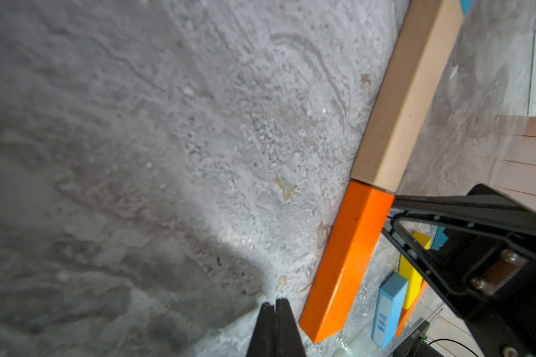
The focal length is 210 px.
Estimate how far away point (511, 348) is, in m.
0.105
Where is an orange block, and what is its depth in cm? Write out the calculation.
Location: (366, 204)
Opposite edges: (312, 341), (373, 187)
Size in the image = sqrt((373 - 312)**2 + (341 - 187)**2) = 166 px
Real size ~ 8.8 cm
Distance from the camera = focal length * real size / size in the image = 210 * 8.8 / 166 = 11.1 cm
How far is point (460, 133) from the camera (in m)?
0.209
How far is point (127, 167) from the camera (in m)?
0.052
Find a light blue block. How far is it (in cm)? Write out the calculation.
Location: (393, 290)
Opposite edges: (376, 307), (400, 313)
Size in the image = sqrt((400 - 376)**2 + (313 - 307)**2) = 25 px
Real size ~ 2.6 cm
Distance from the camera = focal length * real size / size in the image = 210 * 2.6 / 25 = 21.8 cm
